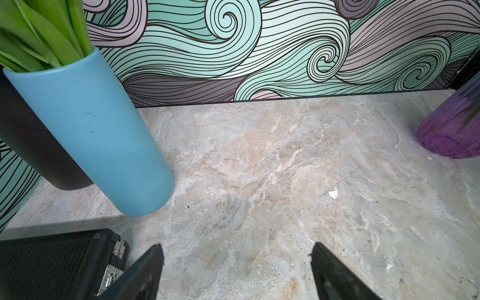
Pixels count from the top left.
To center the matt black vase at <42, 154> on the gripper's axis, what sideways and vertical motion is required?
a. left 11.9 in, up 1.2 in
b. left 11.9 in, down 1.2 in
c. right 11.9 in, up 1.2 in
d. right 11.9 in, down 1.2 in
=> b
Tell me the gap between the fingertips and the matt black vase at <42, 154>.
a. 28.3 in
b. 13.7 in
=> b
